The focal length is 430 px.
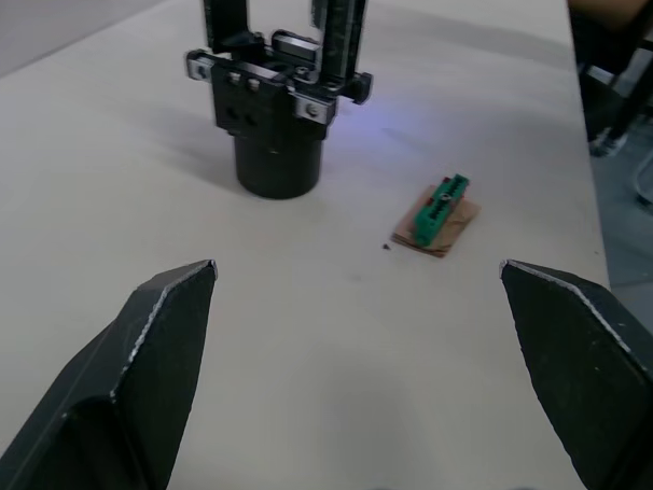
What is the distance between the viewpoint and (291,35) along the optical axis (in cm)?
19.6

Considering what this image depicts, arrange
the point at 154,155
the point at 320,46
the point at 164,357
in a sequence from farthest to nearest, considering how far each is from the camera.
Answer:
the point at 154,155
the point at 320,46
the point at 164,357

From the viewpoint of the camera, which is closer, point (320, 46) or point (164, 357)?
point (164, 357)

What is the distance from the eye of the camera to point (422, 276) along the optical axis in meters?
0.197

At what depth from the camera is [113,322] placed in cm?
6.8

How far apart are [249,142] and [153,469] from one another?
16.5 cm

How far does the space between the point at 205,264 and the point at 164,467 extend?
42 millimetres

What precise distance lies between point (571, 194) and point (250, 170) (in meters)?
0.186

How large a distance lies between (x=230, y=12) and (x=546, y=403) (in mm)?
198

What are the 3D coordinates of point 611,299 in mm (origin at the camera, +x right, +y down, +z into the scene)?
(49, 10, 73)

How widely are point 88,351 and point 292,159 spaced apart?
15.8 cm

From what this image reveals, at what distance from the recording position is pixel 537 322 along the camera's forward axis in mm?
86

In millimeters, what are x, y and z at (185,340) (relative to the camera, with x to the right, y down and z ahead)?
(-26, 18, 78)

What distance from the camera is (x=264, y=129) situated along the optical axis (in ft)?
0.634

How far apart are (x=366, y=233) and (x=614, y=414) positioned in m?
0.155

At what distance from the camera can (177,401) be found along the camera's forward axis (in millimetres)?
73

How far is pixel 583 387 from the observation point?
0.070 metres

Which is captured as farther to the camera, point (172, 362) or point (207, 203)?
point (207, 203)

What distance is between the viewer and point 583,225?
23.0 cm

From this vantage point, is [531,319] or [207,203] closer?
[531,319]

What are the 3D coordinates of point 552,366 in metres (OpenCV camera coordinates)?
(0.043, 0.023, 0.079)

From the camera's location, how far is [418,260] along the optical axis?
205mm

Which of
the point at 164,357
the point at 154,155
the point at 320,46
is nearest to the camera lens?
the point at 164,357
